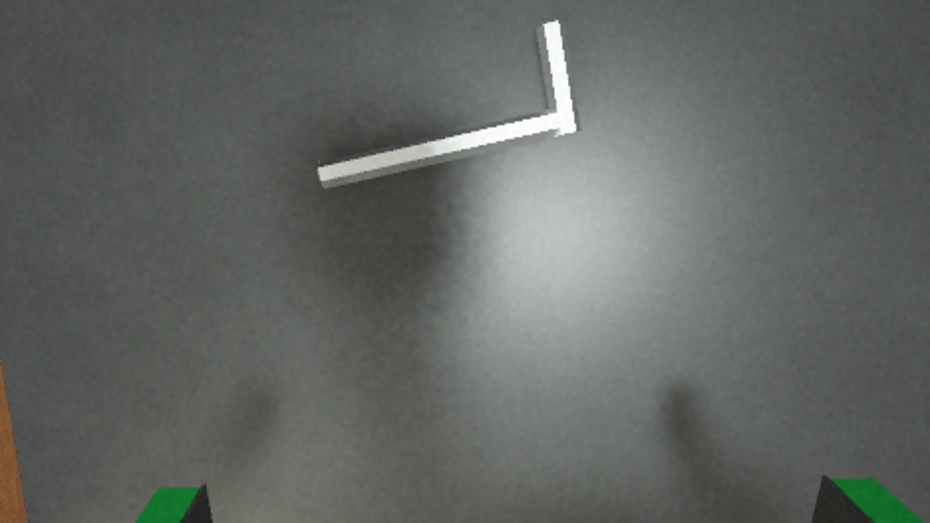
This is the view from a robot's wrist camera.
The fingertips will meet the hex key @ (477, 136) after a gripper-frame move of 0.0 cm to the left, 5.6 cm up and 11.4 cm forward.
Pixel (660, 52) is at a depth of 19.9 cm.
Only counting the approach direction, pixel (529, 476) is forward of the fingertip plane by 9.7 cm.
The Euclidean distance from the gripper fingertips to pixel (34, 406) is 20.7 cm.
